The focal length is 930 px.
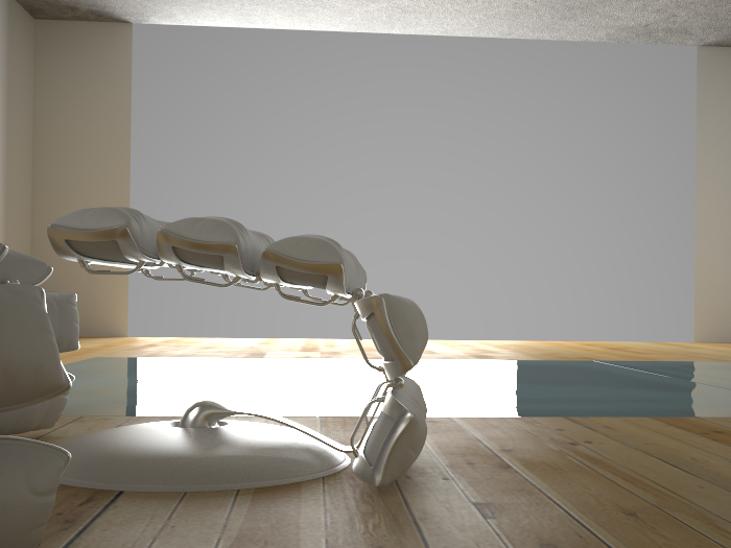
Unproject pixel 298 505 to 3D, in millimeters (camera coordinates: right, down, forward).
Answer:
(-94, 326, 1298)

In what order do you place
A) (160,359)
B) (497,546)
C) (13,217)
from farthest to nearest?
(13,217)
(160,359)
(497,546)

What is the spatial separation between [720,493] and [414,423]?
489 mm

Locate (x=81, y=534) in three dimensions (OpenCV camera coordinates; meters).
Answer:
(-0.34, 0.32, 1.13)

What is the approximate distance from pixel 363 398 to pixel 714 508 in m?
1.58

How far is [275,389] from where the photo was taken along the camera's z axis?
302 cm

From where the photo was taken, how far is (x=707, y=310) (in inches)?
296

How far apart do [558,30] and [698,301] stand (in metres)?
2.47

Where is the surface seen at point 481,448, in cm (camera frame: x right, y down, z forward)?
(23, 35, 183)

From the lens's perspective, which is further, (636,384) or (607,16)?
(607,16)

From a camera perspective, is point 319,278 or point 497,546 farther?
point 319,278

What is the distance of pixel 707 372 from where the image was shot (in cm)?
404

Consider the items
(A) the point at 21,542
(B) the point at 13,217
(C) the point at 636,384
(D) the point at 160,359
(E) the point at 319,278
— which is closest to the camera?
(A) the point at 21,542

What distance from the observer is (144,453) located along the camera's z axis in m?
1.47

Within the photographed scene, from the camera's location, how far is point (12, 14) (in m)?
6.80

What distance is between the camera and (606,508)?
1.28m

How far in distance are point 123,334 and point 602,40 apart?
14.7 feet

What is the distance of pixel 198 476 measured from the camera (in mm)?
1417

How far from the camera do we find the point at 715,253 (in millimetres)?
7524

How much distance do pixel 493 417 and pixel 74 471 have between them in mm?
1178

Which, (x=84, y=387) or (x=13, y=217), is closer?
(x=84, y=387)

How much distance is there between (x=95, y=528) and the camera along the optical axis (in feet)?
3.82

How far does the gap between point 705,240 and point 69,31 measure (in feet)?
17.5
